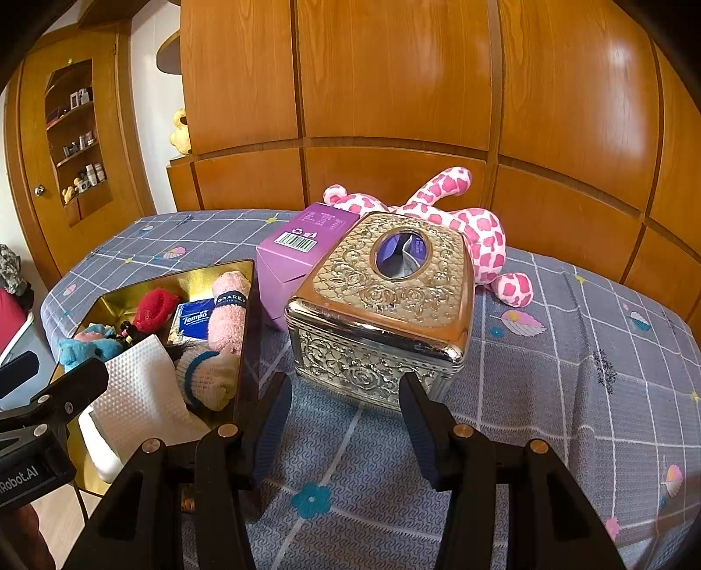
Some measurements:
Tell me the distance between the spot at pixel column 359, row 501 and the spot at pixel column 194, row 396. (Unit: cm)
15

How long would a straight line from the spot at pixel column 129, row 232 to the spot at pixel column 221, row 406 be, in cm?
82

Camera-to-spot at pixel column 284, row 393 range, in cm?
10

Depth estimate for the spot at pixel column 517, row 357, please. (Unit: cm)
25

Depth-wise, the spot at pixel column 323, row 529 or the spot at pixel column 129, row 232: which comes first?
spot at pixel column 323, row 529

